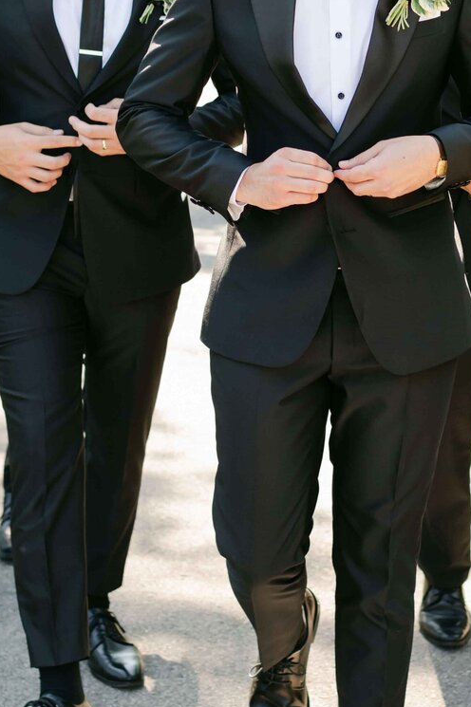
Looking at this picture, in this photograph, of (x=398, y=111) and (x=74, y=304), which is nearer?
(x=398, y=111)

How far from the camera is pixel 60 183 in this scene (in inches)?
173

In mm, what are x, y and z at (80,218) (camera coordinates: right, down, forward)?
(-434, -377, 4373)

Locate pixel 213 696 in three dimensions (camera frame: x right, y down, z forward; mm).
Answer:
(-62, 999, 4733)

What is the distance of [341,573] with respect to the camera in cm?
387

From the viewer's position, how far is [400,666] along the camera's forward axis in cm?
382

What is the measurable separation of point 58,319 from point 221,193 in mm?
1064

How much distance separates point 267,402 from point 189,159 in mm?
597

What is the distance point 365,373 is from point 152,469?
3121mm

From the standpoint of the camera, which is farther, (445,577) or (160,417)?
(160,417)

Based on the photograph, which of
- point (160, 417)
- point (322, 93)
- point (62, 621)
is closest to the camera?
point (322, 93)

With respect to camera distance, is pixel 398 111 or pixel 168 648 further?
pixel 168 648

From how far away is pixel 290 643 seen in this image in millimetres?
4090

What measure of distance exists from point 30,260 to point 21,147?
12.8 inches

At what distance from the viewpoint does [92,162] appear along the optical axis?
4385 millimetres

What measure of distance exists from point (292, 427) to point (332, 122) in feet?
2.42

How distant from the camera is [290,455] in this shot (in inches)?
149

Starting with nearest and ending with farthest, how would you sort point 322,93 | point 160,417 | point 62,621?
point 322,93 → point 62,621 → point 160,417

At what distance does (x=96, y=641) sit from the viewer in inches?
196

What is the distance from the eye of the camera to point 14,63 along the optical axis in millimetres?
4389

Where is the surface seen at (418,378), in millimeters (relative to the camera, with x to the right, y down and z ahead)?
(428, 57, 3672)

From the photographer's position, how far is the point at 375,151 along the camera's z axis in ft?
11.0

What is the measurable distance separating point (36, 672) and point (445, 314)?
6.45 ft
